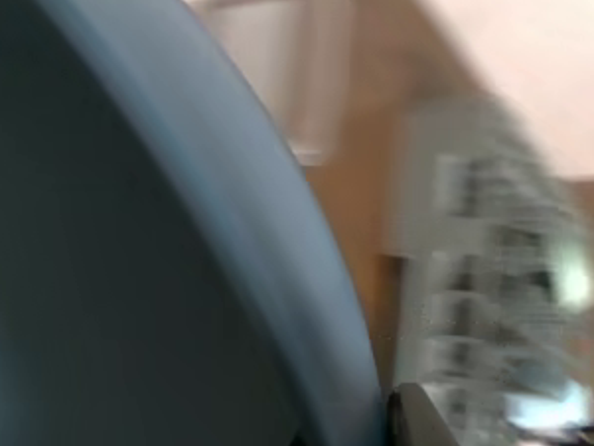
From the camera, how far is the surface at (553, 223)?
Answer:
0.811 m
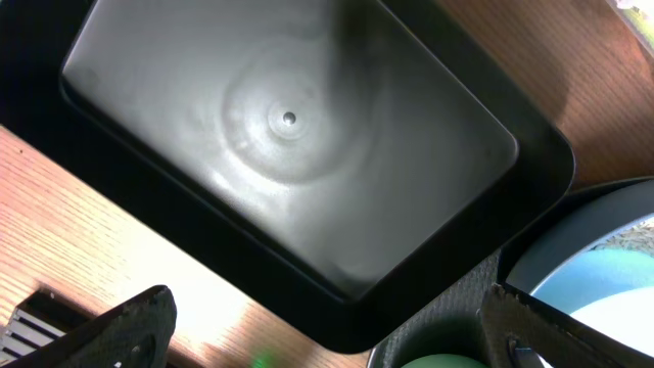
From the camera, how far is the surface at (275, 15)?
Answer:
0.189 m
